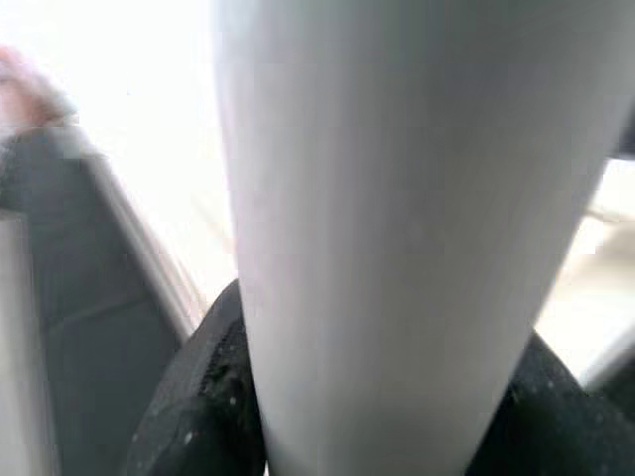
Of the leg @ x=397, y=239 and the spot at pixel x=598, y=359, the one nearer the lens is the leg @ x=397, y=239.
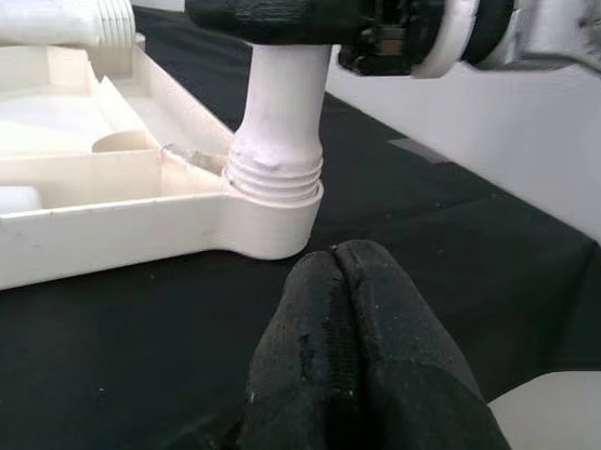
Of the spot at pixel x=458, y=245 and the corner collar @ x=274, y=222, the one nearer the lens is the corner collar @ x=274, y=222.
